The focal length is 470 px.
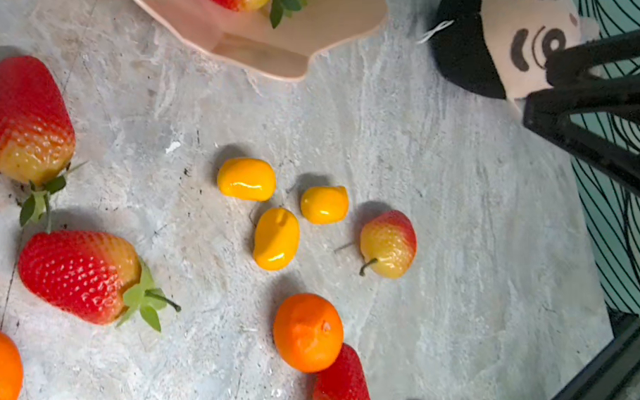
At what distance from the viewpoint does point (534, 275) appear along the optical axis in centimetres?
55.9

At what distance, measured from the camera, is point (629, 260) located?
0.709 meters

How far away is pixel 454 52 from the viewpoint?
456 millimetres

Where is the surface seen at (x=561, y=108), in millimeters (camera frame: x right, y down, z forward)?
(94, -37, 234)

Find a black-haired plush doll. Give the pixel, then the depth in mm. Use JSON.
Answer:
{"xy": [509, 26], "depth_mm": 425}

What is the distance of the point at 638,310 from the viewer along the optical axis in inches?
28.26

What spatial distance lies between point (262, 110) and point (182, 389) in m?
0.169

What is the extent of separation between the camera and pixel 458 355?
0.454 m

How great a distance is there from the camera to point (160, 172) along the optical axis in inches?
10.23

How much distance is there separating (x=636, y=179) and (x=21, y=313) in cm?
26.5

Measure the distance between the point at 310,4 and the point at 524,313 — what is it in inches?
14.27

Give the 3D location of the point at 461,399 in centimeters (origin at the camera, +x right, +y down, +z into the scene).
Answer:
(10.3, 14.8, 45.1)

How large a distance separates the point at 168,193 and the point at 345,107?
0.170m

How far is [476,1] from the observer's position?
43.4cm

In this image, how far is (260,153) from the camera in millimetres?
317

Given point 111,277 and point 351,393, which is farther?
point 351,393

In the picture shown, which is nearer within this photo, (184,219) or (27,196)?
(27,196)

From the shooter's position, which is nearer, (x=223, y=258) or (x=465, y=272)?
(x=223, y=258)
